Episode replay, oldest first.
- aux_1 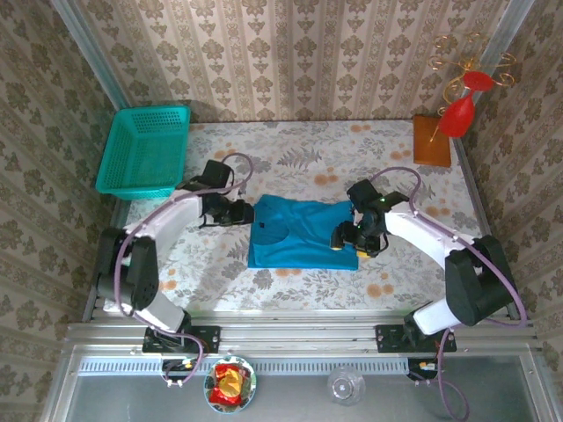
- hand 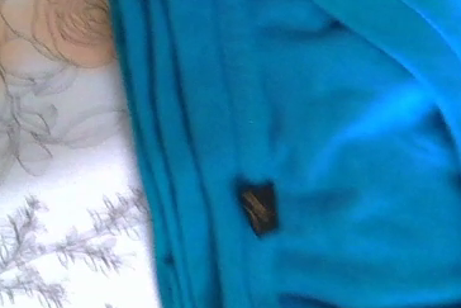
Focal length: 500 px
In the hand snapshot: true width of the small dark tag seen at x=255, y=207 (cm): 1
